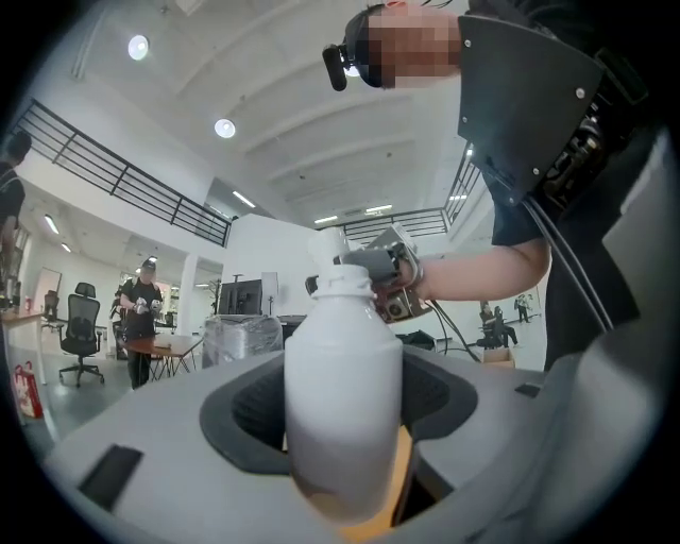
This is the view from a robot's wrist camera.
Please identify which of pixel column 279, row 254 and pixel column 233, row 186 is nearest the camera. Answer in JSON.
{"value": "pixel column 279, row 254"}
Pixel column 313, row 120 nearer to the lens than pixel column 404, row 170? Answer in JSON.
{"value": true}
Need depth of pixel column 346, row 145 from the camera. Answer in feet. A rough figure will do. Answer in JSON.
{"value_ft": 19}
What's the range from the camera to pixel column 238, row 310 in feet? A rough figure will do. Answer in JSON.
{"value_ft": 12}
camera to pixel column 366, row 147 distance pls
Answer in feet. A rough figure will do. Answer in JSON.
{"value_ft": 19}
